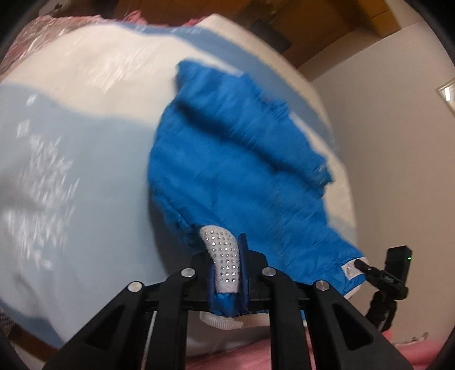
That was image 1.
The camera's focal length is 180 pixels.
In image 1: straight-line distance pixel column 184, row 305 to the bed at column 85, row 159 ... 0.233 meters
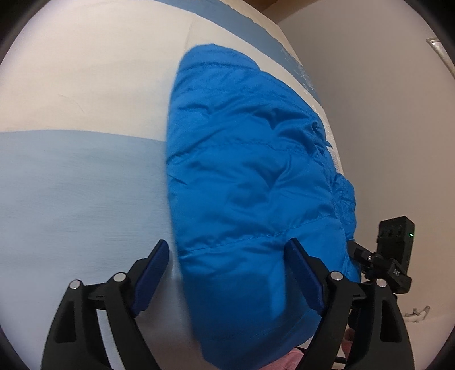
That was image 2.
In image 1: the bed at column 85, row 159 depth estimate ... 0.181 meters
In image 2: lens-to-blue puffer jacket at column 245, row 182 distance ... 0.114 meters
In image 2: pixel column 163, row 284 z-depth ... 0.120 meters
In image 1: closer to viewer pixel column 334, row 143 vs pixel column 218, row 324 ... pixel column 218, row 324
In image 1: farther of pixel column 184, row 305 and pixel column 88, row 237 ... pixel column 88, row 237
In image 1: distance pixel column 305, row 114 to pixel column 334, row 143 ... 0.316 meters
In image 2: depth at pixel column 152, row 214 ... 0.128 meters
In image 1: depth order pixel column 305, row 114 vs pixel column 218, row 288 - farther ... pixel column 305, row 114
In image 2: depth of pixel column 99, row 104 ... 0.109 meters
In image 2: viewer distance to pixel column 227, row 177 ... 0.114 meters
